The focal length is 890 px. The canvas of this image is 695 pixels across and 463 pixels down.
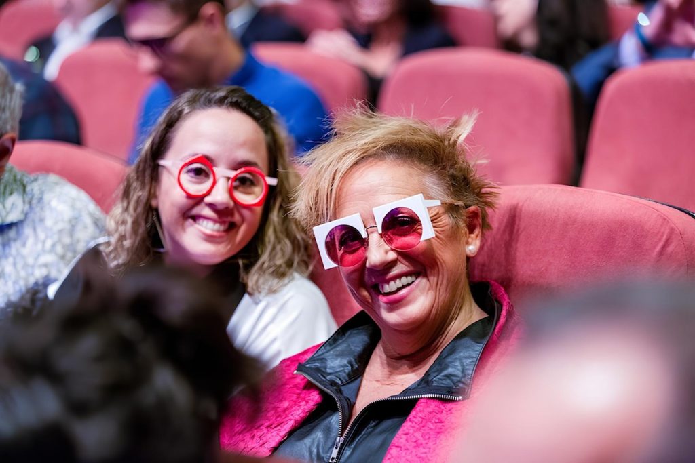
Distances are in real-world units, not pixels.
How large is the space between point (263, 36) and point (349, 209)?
2.49 metres

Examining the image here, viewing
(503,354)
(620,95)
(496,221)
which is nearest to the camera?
(503,354)

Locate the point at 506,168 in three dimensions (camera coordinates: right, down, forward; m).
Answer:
(0.48, -0.19, 2.66)

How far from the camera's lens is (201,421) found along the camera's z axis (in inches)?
29.2

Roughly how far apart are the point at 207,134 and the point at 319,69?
1268mm

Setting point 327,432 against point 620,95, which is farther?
point 620,95

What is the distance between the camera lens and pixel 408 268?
4.96 feet

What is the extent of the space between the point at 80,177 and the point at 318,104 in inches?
28.3

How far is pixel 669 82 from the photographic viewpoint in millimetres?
2230

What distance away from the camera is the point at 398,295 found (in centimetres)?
150

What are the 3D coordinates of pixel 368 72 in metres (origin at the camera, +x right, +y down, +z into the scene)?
(0.08, -0.60, 3.34)

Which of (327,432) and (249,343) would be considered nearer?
(327,432)

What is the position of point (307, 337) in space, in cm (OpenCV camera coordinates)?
(-8, 21, 179)

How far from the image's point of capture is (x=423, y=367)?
60.7 inches

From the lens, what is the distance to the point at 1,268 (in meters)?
1.94

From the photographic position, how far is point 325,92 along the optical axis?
3.02 metres

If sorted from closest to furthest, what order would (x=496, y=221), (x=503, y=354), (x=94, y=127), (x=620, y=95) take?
(x=503, y=354) → (x=496, y=221) → (x=620, y=95) → (x=94, y=127)

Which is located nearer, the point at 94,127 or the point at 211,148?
the point at 211,148

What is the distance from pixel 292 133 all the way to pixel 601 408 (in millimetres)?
1988

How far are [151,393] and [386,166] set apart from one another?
0.91 meters

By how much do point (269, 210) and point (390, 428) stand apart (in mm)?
648

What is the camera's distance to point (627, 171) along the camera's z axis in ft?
7.64

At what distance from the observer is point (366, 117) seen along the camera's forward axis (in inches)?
65.6
